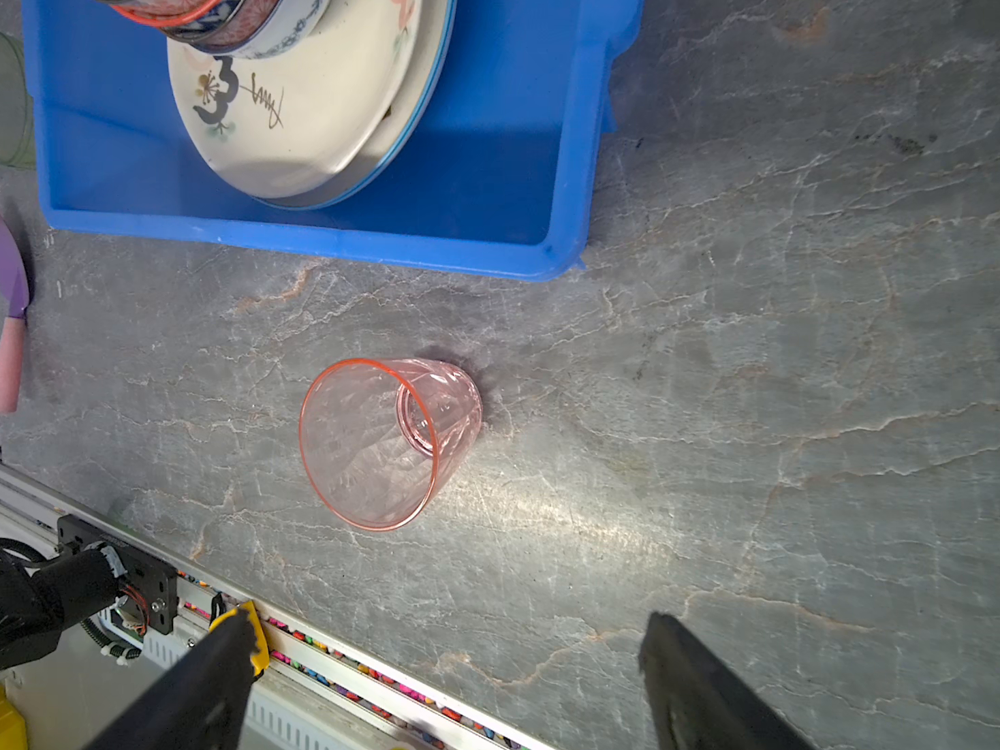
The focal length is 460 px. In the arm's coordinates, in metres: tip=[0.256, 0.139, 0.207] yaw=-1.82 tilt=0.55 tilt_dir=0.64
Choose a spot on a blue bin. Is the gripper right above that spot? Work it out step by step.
Blue bin: pixel (477, 203)
Going straight down, the gripper lands at: (584, 427)
Error right in the picture ≈ -0.065 m
Error up in the picture ≈ 0.125 m
Picture right, in the arm's axes = (cos(yaw), sin(yaw)) = (cos(-1.82), sin(-1.82)) = (-0.247, -0.969)
Picture up, in the arm's axes = (-sin(yaw), cos(yaw)) = (0.969, -0.247)
Move = error right × picture right + error up × picture up = -0.065 × (-0.247, -0.969) + 0.125 × (0.969, -0.247) = (0.137, 0.032) m
New position = tip + move = (0.256, 0.139) + (0.137, 0.032) = (0.393, 0.171) m
Distance to move = √(0.137² + 0.032²) = 0.141 m
Lined up (within 0.02 m)? 0.141 ≥ 0.02, so no
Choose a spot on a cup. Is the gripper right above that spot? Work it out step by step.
Cup: pixel (392, 416)
Going straight down, the gripper lands at: (584, 427)
Error right in the picture ≈ -0.129 m
Error up in the picture ≈ -0.003 m
Picture right, in the arm's axes = (cos(yaw), sin(yaw)) = (cos(-1.82), sin(-1.82)) = (-0.247, -0.969)
Picture up, in the arm's axes = (-sin(yaw), cos(yaw)) = (0.969, -0.247)
Move = error right × picture right + error up × picture up = -0.129 × (-0.247, -0.969) + (-0.003) × (0.969, -0.247) = (0.029, 0.126) m
New position = tip + move = (0.256, 0.139) + (0.029, 0.126) = (0.285, 0.265) m
Distance to move = √(0.029² + 0.126²) = 0.129 m
Lined up (within 0.02 m)? 0.129 ≥ 0.02, so no
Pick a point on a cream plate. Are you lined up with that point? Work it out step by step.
Cream plate: pixel (283, 115)
Going straight down, the gripper lands at: (584, 427)
Error right in the picture ≈ -0.185 m
Error up in the picture ≈ 0.181 m
Picture right, in the arm's axes = (cos(yaw), sin(yaw)) = (cos(-1.82), sin(-1.82)) = (-0.247, -0.969)
Picture up, in the arm's axes = (-sin(yaw), cos(yaw)) = (0.969, -0.247)
Move = error right × picture right + error up × picture up = -0.185 × (-0.247, -0.969) + 0.181 × (0.969, -0.247) = (0.221, 0.135) m
New position = tip + move = (0.256, 0.139) + (0.221, 0.135) = (0.477, 0.274) m
Distance to move = √(0.221² + 0.135²) = 0.259 m
Lined up (within 0.02 m)? 0.259 ≥ 0.02, so no
